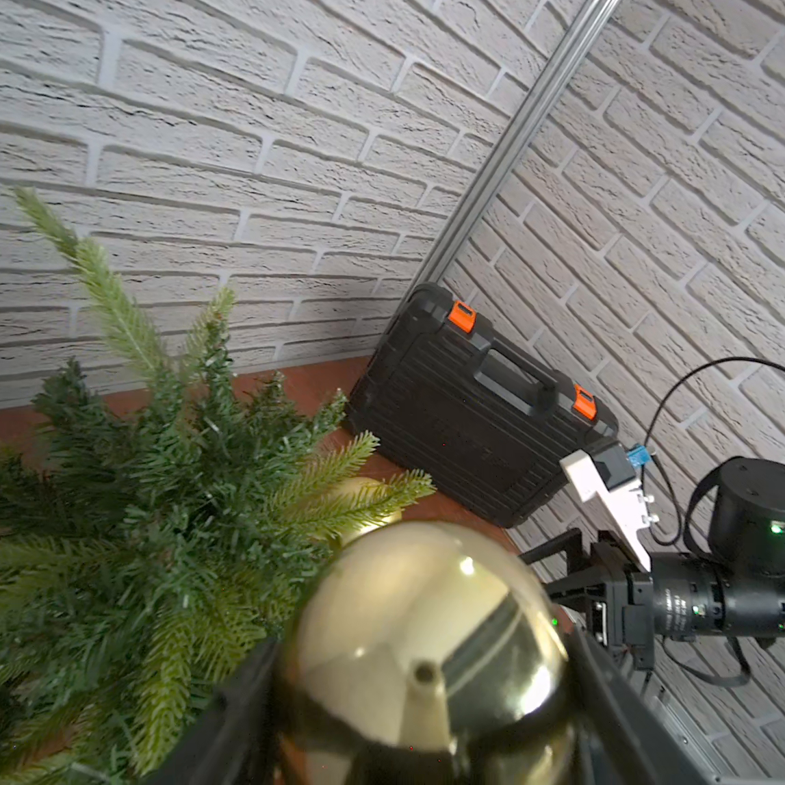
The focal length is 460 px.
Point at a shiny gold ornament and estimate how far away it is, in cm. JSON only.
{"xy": [421, 675], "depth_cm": 7.0}
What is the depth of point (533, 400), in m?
0.68
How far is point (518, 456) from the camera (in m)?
0.72
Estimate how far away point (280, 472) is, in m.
0.23
